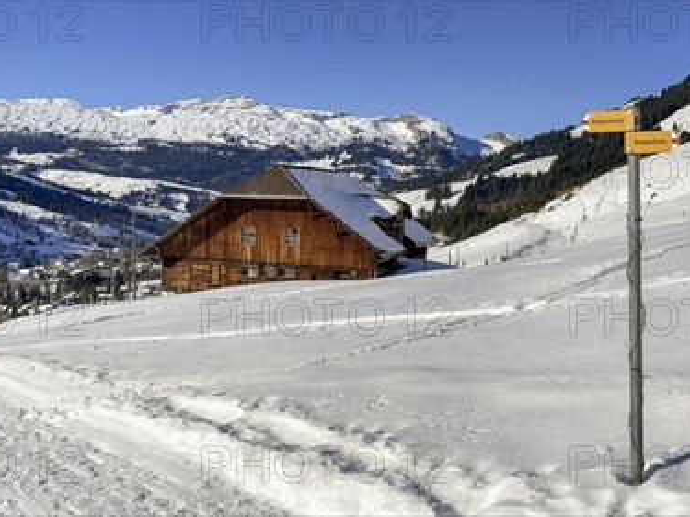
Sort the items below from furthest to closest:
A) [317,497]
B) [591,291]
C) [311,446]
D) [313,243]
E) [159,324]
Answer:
[313,243] > [159,324] > [591,291] > [311,446] > [317,497]

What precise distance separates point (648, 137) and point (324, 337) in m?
11.0

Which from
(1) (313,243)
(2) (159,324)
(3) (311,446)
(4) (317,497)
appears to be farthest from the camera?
(1) (313,243)

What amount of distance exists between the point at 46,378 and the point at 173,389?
3.45m

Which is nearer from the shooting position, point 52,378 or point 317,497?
point 317,497

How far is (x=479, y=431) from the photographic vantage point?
26.1 feet

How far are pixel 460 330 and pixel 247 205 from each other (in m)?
29.0

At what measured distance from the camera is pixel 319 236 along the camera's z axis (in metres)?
40.1

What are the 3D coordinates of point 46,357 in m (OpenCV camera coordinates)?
(-6.44, 2.15, 15.52)

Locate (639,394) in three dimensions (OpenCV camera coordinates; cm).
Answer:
(252, 116, 586)

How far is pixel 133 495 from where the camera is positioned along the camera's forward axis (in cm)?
736

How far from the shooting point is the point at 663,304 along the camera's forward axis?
531 inches

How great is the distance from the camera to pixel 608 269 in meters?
19.7

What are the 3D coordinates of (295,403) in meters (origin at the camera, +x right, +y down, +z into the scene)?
(-0.68, 2.01, 9.71)

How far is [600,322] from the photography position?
13163 millimetres

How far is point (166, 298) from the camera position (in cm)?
3071

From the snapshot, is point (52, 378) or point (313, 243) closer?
point (52, 378)

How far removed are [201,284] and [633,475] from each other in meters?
38.9

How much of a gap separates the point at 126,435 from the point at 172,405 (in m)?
1.01

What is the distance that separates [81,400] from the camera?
1128 cm

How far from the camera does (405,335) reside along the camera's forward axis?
573 inches

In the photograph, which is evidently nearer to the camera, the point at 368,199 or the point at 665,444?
the point at 665,444

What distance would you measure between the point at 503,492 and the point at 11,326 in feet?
79.5
